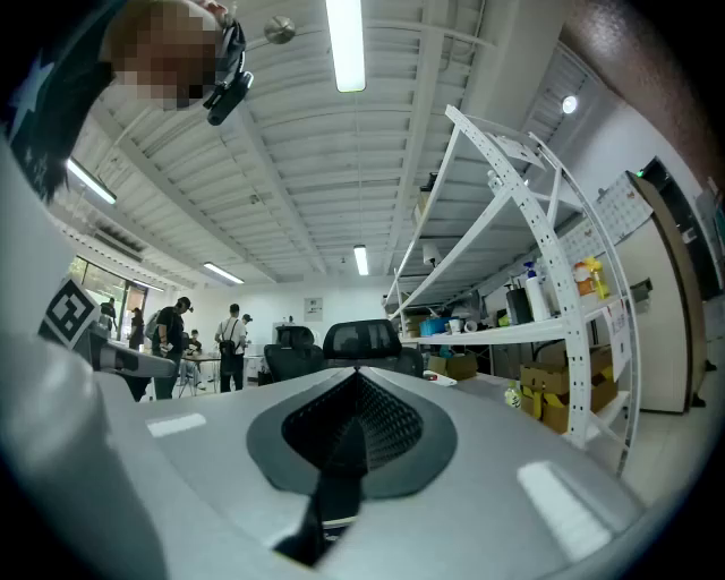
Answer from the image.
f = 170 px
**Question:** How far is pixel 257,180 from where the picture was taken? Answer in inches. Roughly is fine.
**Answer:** 62 inches.

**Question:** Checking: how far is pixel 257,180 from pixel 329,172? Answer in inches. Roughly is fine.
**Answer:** 32 inches.

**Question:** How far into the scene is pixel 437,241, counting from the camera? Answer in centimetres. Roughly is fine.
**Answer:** 131 centimetres.

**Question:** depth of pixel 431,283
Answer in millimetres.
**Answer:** 1068 millimetres.

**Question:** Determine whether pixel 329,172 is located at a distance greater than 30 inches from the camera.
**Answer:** Yep.

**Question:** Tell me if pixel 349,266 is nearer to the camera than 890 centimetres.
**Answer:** Yep.

